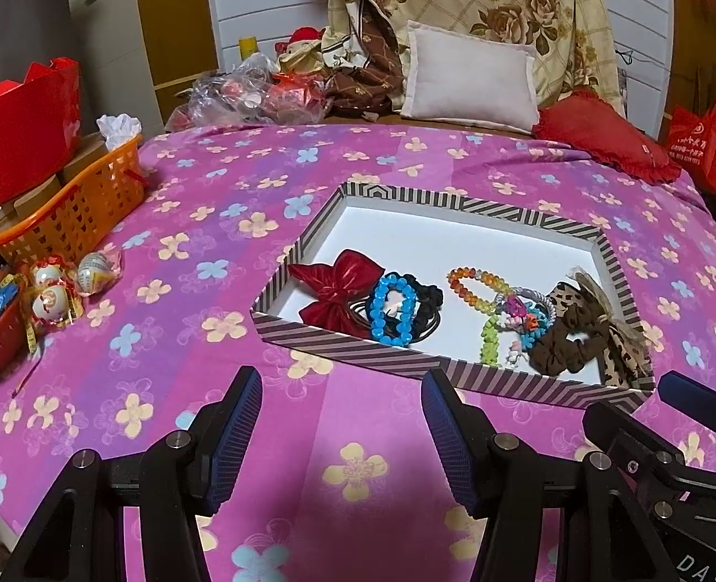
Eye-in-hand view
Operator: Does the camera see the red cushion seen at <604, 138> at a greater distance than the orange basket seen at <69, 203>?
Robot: yes
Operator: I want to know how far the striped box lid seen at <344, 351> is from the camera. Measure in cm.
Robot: Its depth is about 24.3cm.
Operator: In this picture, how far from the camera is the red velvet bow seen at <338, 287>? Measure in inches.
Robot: 11.3in or so.
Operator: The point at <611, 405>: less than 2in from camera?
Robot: no
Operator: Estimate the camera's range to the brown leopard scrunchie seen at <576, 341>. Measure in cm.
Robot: I'd estimate 23.6cm.
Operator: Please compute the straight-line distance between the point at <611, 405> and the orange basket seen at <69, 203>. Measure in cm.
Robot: Around 56.4cm.
